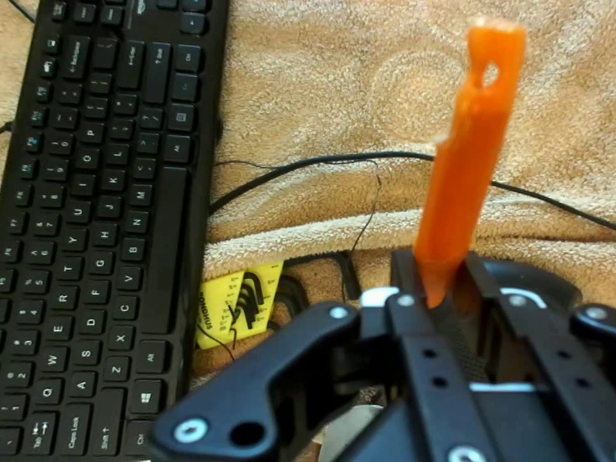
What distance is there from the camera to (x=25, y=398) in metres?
0.298

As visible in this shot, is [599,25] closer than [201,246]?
No

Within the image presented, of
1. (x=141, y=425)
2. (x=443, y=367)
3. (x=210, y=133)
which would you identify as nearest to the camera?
(x=443, y=367)

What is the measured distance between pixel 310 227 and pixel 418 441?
251 mm

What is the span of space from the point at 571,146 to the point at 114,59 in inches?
13.70

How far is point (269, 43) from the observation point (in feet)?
1.242

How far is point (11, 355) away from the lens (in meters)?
0.307

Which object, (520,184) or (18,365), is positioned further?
(520,184)

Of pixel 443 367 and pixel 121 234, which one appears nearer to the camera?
pixel 443 367

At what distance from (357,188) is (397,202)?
0.032 meters

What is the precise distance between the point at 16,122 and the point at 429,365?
0.355 m

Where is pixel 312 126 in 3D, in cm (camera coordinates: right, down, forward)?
(0.4, -8.1, 36.6)

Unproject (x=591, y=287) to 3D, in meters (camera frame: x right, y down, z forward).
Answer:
(0.200, 0.040, 0.317)

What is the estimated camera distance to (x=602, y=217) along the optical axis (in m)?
0.334

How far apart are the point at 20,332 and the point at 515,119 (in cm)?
37.5

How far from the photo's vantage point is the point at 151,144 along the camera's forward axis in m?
0.338

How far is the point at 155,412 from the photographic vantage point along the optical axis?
0.295 m

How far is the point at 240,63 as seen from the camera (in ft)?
1.235

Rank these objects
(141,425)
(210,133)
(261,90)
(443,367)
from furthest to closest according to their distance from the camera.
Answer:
(261,90) > (210,133) > (141,425) > (443,367)

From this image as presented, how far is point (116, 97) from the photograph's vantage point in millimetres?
346

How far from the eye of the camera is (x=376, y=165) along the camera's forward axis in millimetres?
350

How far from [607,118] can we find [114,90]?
0.373m

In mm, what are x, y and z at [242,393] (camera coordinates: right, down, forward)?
(-13, 32, 93)
